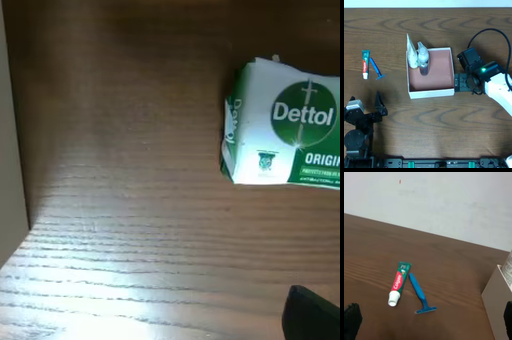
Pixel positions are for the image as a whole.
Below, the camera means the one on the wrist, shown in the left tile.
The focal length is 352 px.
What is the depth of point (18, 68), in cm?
17.6
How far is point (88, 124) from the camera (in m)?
0.181
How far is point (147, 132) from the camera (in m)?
0.181
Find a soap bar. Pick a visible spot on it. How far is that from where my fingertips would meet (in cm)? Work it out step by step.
Where the fingertips would meet: pixel (124, 312), depth ≈ 9.5 cm
Soap bar: pixel (328, 139), depth ≈ 15.0 cm
Ahead = object depth − fingertip depth = 15.0 − 9.5 = 5.5 cm
Right of the fingertips ≈ 8.8 cm
Down from the fingertips ≈ -5.4 cm
Distance = √(ahead² + right² + down²) = √(5.5² + 8.8² + (-5.4)²) = 11.7 cm
